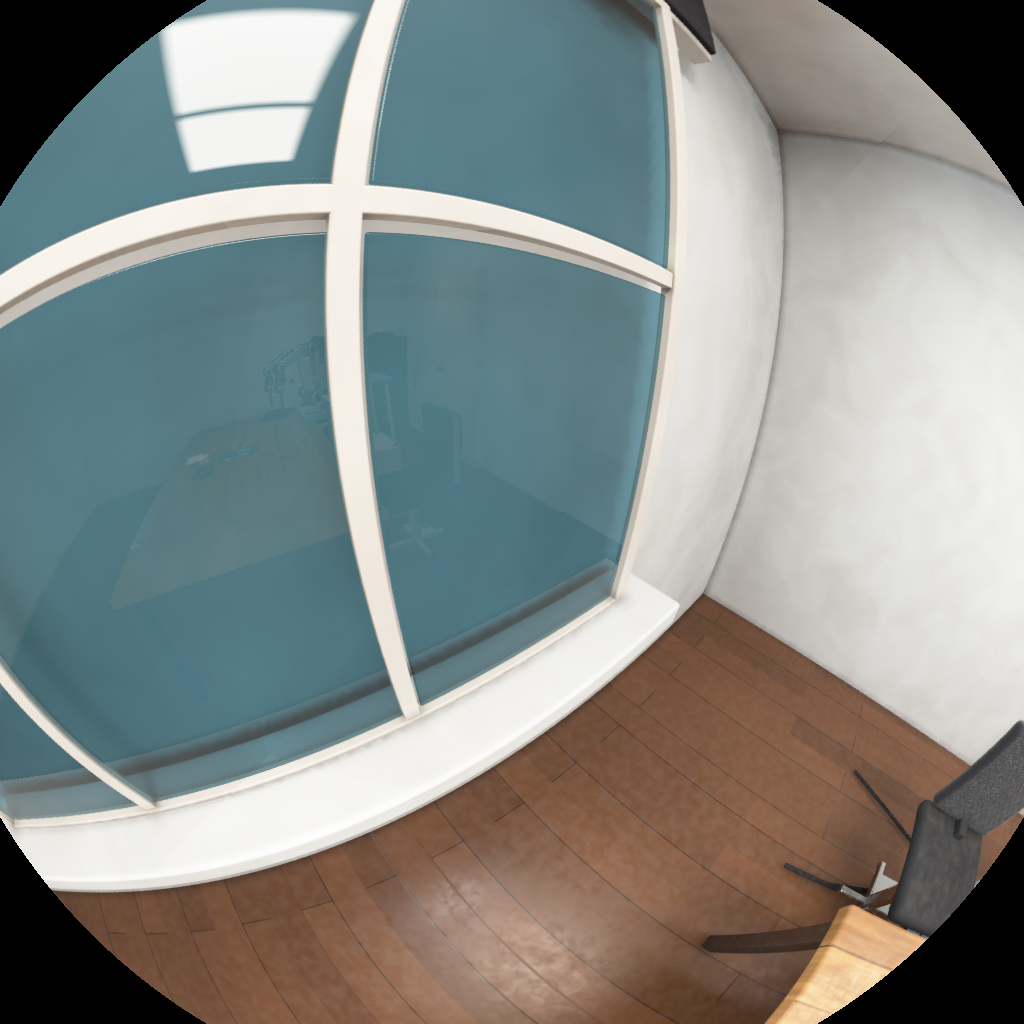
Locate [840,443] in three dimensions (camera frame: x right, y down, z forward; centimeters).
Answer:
(165.6, -34.5, 125.2)

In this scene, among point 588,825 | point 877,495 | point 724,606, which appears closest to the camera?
point 588,825

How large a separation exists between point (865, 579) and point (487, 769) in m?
2.109

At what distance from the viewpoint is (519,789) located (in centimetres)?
110.5

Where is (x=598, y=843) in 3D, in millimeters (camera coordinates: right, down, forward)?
(316, 1211, 889)

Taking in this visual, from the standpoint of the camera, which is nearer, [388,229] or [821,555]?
[388,229]

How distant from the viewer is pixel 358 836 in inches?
33.23

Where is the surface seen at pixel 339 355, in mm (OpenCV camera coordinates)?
(-147, -133, 261)

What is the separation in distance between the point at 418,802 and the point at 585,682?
1.242 ft

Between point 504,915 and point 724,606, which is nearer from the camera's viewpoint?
point 504,915

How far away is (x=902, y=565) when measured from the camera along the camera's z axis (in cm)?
104.4

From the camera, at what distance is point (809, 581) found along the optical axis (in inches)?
60.54

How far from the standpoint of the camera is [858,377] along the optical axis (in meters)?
1.072

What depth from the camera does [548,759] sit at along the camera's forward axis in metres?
1.228

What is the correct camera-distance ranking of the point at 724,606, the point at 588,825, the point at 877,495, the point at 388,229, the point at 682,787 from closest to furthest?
the point at 388,229
the point at 588,825
the point at 682,787
the point at 877,495
the point at 724,606

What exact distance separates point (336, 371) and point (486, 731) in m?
0.568

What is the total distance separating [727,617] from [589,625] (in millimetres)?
1753

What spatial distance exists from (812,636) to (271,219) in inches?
103.48

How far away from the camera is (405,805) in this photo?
41.3cm

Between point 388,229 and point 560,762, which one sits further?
point 560,762

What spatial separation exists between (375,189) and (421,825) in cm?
161.7

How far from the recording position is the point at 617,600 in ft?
2.741

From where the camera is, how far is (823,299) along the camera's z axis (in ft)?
3.521
